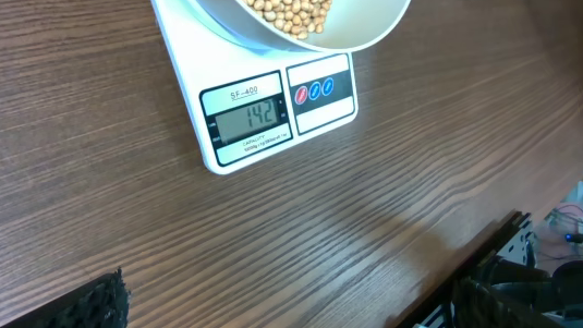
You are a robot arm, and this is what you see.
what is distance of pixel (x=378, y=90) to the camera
35.9 centimeters.
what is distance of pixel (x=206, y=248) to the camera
26.7 centimeters.
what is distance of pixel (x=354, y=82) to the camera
31.6 centimeters.
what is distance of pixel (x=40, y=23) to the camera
20.3 centimeters.
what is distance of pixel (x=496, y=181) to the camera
51.0 centimeters.
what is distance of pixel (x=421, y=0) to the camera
38.9 centimeters.
